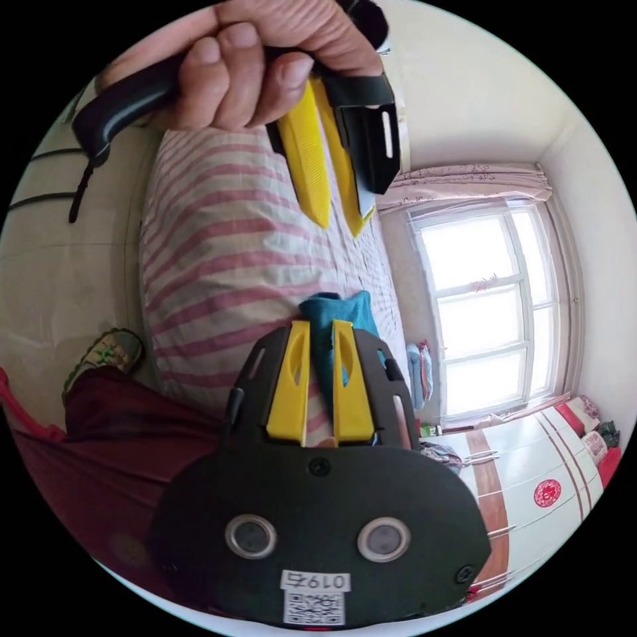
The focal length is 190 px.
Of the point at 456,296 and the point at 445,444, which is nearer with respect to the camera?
the point at 445,444

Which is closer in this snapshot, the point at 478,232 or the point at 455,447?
the point at 455,447

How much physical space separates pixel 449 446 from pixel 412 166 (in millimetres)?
3550

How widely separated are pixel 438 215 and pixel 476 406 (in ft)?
9.898

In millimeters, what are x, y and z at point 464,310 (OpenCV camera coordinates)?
(2126, -189, 2267)

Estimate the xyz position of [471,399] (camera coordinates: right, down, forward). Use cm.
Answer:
(243.3, 122.6, 227.1)

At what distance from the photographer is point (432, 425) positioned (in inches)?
91.21

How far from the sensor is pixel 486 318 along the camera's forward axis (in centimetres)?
214.5

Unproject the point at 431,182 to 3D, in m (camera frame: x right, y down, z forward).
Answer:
(1.394, -1.777, 1.690)

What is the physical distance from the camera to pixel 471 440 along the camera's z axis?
1709 mm

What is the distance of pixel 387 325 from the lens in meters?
1.059

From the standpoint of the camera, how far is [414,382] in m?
1.854

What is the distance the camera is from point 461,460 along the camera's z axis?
4.617ft

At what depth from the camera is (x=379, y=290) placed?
101.9 centimetres

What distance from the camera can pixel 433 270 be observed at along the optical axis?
7.633 feet

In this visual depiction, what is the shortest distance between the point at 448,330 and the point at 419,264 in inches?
42.48

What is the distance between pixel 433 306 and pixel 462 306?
587 mm

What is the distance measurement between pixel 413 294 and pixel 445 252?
2.857 ft

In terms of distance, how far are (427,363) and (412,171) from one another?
242.2cm

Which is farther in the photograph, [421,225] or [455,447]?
[421,225]

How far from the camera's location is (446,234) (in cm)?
218.6
